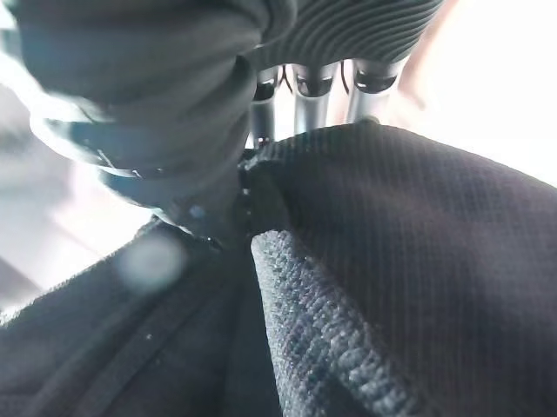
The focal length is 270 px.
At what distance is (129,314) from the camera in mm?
75

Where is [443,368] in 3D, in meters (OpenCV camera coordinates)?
(0.045, 0.037, 0.069)

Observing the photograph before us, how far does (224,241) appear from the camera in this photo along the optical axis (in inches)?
3.59

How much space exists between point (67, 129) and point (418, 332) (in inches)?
3.93

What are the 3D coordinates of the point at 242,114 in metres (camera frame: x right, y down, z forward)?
(-0.007, -0.031, 0.078)

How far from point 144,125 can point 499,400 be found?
0.359 ft

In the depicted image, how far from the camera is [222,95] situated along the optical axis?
6.8 centimetres

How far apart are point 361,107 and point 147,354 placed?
0.389ft

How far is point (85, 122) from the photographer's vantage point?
63 mm

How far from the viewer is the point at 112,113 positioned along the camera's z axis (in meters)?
0.06

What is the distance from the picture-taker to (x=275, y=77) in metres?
0.12

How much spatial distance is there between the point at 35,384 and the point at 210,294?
0.04 metres

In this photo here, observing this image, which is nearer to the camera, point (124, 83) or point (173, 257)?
point (124, 83)

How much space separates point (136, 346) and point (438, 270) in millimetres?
85

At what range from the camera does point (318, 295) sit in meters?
0.06

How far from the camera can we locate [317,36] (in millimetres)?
86

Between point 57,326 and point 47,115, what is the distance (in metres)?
0.05

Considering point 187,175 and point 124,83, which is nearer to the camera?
point 124,83

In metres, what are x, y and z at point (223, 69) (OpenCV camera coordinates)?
(-0.010, -0.035, 0.064)

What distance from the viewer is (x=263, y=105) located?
0.427 ft
